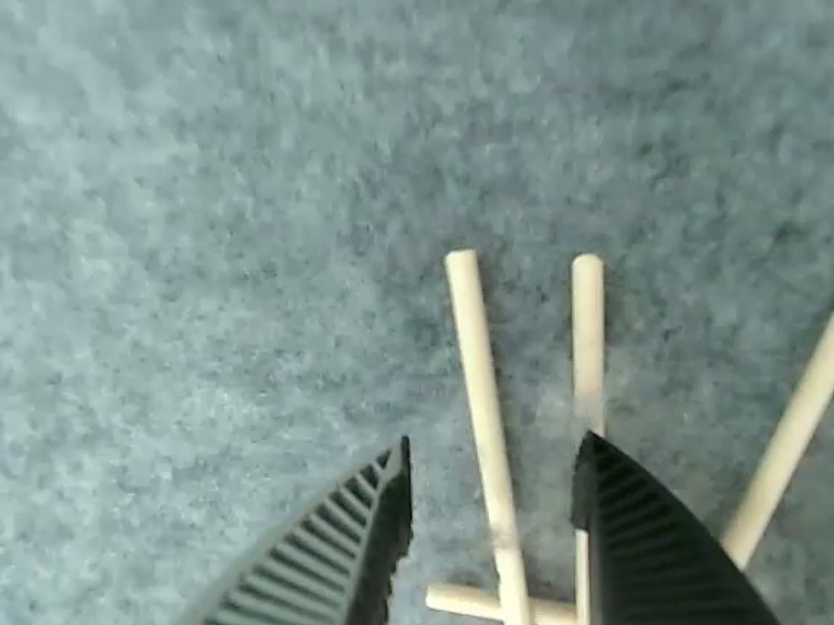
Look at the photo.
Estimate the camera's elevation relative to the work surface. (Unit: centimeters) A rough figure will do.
roughly 13 cm
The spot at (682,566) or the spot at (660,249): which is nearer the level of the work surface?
the spot at (660,249)
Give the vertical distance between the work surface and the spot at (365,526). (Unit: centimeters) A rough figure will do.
roughly 4 cm
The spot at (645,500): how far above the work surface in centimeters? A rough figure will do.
roughly 3 cm
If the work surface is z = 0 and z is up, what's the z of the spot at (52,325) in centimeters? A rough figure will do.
roughly 0 cm
